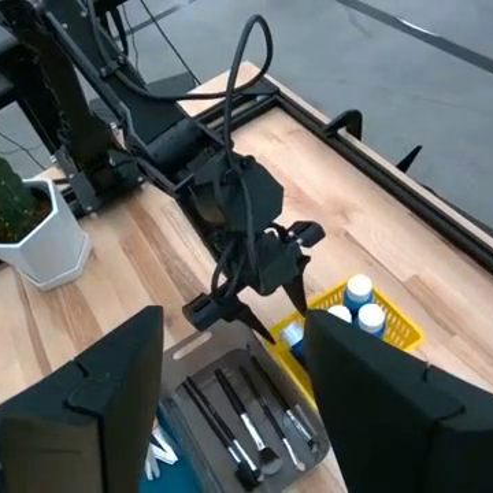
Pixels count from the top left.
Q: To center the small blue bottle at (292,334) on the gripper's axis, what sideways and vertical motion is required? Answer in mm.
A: 108 millimeters to the right, 228 millimeters down.
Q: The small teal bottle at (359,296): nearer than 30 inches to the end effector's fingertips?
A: Yes.
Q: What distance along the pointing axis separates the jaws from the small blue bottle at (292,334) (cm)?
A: 36.9 centimeters.
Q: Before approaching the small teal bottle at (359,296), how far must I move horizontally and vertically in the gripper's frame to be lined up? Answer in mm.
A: 177 millimeters to the right, 171 millimeters down.
